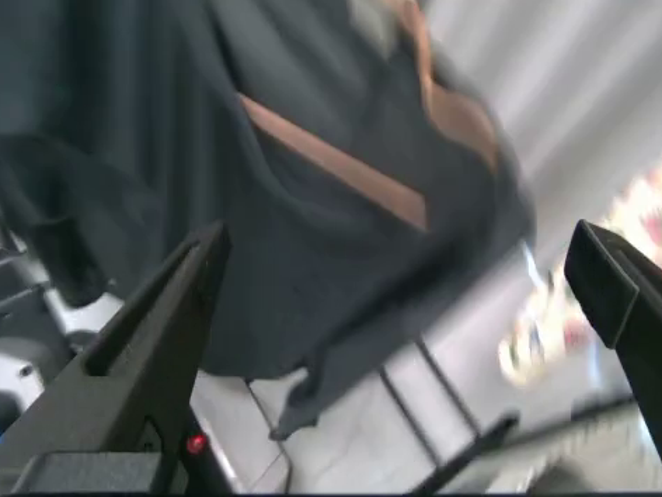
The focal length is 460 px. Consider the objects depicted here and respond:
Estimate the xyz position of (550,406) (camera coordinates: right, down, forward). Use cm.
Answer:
(61.3, 44.0, 120.7)

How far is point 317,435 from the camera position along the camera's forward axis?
1.063 metres

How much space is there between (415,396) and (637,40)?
1.011 metres

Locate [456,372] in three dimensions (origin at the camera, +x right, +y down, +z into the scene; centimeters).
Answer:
(34.5, 33.9, 121.0)

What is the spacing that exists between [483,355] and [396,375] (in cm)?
27.5

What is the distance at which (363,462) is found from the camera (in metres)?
1.050

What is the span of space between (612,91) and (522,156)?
0.323 meters

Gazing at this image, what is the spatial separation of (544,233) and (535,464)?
864mm

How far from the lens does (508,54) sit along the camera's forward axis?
4.343 ft

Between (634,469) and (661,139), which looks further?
(661,139)

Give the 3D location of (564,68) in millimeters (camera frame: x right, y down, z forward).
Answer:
(630, -486, 1159)

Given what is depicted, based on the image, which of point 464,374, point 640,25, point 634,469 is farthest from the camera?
point 464,374

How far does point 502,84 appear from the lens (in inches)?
54.34

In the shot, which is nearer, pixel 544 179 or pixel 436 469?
pixel 436 469

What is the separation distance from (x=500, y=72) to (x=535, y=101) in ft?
0.566

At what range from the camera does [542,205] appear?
1.340 meters

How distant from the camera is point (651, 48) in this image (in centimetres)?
95.9

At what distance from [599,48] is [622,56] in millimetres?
65

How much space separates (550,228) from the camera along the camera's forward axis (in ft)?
4.461

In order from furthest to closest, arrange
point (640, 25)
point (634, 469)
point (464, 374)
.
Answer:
point (464, 374) > point (640, 25) > point (634, 469)

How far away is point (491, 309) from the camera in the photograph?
1342mm

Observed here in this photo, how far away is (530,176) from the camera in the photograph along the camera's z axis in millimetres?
1347
